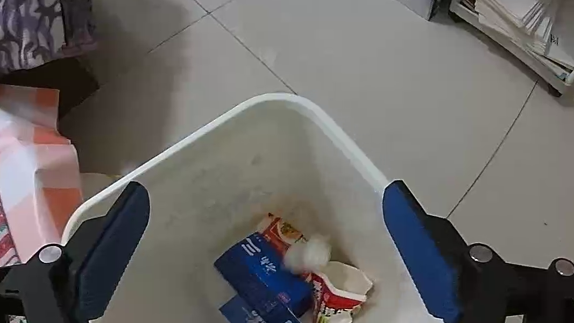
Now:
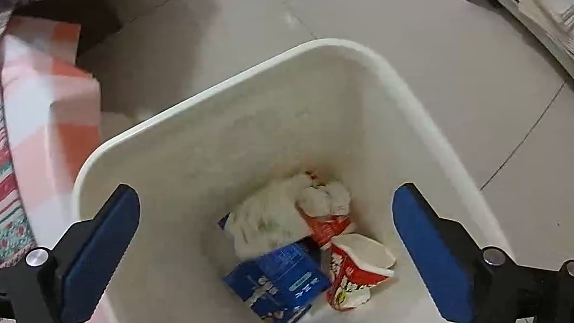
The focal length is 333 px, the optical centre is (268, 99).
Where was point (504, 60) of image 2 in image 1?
[471, 73]
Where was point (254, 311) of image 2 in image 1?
out of view
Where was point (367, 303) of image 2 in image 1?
out of view
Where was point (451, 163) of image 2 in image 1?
hidden
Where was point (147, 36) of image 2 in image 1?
[123, 94]
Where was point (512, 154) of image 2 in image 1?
[488, 164]
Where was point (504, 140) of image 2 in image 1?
[478, 152]
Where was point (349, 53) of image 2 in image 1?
[288, 105]
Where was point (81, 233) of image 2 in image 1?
on the gripper
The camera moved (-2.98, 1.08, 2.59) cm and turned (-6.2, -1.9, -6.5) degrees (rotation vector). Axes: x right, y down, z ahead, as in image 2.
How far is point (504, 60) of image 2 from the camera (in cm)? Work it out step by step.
Match in image 1: (471, 73)
Lens distortion: too large to triangulate
Depth by eye ≈ 50.2 cm
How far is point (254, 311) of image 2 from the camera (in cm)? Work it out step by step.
Match in image 1: out of view, so can't triangulate
Depth by eye ≈ 34.0 cm
